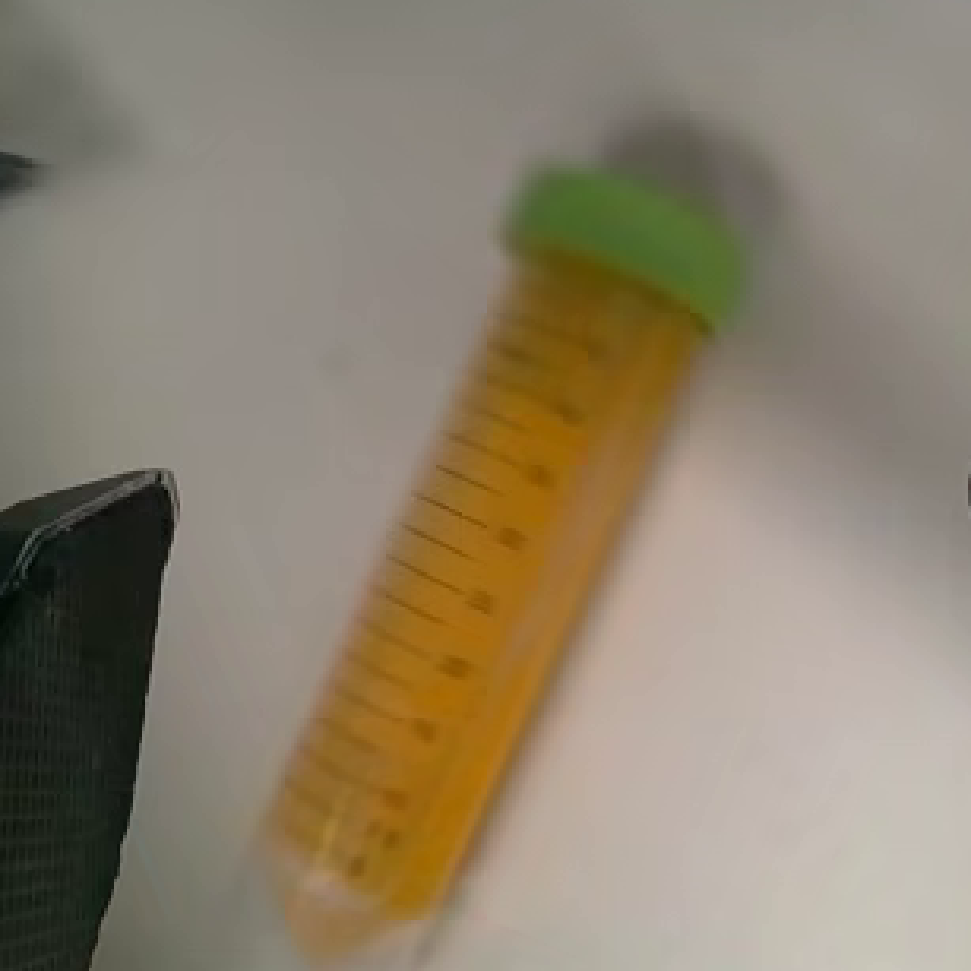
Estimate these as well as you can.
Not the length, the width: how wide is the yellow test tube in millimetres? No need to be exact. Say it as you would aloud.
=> twenty-nine millimetres
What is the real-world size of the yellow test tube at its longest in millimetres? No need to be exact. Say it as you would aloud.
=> one hundred twenty millimetres
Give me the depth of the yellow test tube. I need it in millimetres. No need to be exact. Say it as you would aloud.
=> one hundred seventy-two millimetres
